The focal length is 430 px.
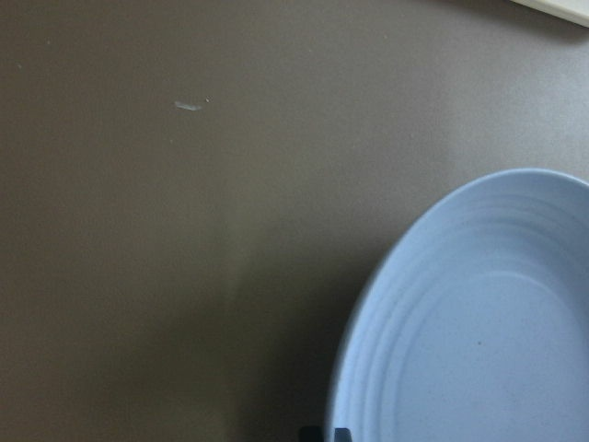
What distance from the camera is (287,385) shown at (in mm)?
187

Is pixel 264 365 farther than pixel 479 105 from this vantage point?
No

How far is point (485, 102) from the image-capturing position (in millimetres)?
250

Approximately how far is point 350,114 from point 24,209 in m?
0.15

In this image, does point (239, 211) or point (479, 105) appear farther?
point (479, 105)

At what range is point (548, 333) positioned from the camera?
0.22m

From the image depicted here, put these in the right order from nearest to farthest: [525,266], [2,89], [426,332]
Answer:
[2,89] → [426,332] → [525,266]

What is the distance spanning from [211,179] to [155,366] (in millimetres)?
80

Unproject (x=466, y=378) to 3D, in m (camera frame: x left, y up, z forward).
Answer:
(-0.079, -0.072, 0.198)

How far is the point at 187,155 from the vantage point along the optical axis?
0.605 feet

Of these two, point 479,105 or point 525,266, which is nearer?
point 525,266

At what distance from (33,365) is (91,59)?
121 mm

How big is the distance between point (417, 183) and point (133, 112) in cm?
14.2

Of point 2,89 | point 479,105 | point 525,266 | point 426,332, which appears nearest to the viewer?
point 2,89

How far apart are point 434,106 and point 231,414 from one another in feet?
0.61

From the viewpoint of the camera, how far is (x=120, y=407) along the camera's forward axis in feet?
0.54

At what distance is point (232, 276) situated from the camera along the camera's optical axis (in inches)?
7.26

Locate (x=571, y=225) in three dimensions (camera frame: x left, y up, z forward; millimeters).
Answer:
(-135, -1, 209)

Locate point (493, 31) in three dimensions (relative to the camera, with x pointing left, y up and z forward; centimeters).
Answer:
(-12.1, 11.7, 26.0)

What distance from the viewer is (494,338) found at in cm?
20.5

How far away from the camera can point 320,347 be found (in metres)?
0.20

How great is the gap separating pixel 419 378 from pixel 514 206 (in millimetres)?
90

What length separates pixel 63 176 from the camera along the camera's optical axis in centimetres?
16.6
